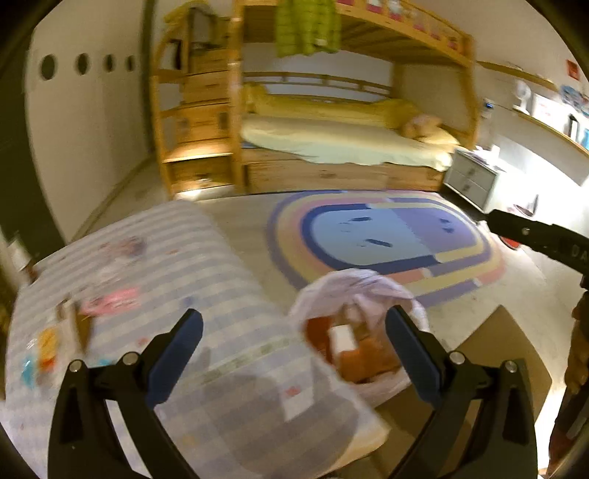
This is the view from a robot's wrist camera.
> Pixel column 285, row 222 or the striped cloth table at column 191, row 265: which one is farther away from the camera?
pixel column 285, row 222
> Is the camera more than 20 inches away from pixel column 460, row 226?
yes
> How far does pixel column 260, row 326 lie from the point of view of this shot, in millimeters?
211
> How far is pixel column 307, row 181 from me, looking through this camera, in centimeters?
130.9
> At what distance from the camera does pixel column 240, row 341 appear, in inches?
7.5
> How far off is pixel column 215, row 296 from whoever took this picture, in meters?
0.229
